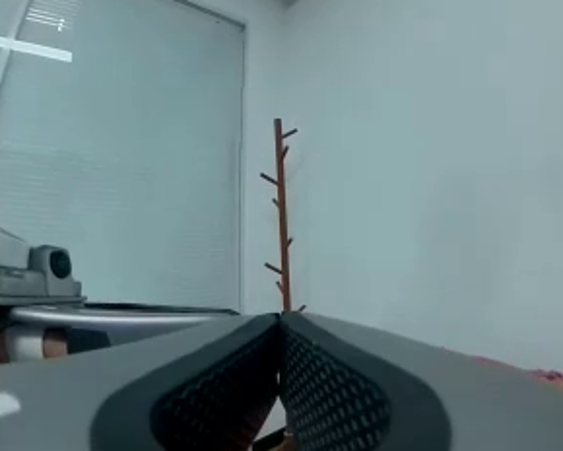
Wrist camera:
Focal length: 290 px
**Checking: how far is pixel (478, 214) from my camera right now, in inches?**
32.1 in

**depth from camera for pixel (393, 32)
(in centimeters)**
98.9 cm

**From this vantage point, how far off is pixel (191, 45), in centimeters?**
119.4 cm

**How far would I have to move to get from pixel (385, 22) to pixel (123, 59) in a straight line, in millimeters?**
1139 mm

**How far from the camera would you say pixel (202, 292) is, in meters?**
1.286 m

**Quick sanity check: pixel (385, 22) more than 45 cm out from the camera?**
yes

